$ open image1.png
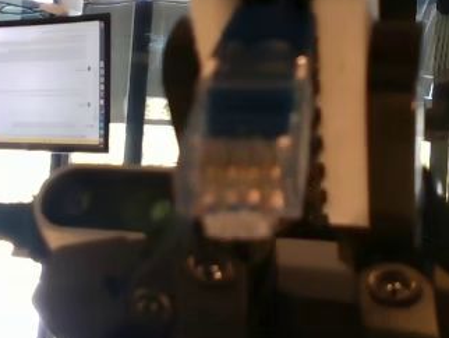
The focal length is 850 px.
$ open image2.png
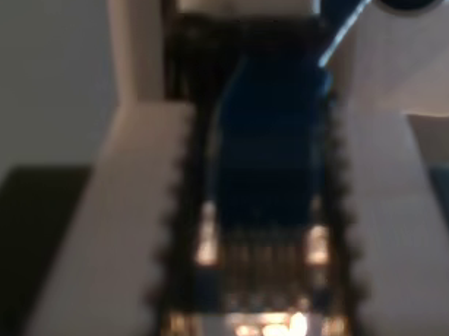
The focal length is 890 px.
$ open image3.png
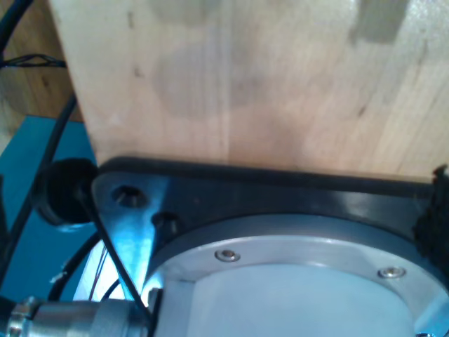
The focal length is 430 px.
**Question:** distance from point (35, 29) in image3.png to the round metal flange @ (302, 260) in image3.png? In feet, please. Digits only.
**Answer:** 3.8

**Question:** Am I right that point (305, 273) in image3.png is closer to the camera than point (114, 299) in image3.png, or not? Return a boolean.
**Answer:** true

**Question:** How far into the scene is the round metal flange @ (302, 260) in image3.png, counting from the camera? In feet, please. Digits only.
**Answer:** 0.5

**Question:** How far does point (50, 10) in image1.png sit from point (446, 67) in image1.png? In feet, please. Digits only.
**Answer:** 3.8

